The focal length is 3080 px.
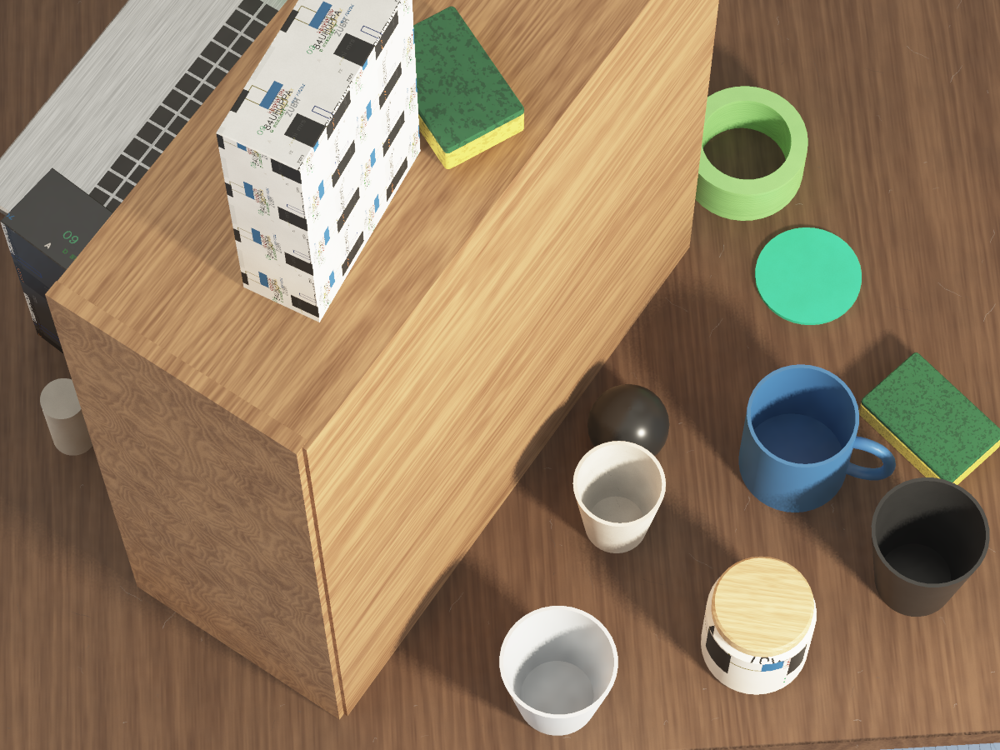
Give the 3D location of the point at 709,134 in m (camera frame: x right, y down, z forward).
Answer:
(0.180, -0.206, 2.641)

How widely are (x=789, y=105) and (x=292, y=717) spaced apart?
0.67 m

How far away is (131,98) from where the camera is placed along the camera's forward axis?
2.66 metres

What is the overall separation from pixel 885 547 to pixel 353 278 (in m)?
0.66

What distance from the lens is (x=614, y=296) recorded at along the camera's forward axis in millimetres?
2463

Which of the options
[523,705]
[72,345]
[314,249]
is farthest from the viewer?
[523,705]

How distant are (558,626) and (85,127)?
62.2 centimetres

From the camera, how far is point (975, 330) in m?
2.58

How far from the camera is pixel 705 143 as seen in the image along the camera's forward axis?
2647mm

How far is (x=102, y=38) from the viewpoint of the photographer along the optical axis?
8.795ft

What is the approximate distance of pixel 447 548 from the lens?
2.43m

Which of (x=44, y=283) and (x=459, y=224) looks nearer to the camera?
(x=459, y=224)

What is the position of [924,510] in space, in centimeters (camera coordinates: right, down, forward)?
(33.8, 10.8, 244.7)

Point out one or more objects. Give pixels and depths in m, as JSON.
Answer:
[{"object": "mug", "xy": [803, 439], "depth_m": 2.532}]

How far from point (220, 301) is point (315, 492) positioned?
14.0 centimetres

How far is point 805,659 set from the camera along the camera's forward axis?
8.006ft

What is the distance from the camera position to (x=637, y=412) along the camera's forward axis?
8.117 feet

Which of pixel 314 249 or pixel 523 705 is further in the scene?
pixel 523 705
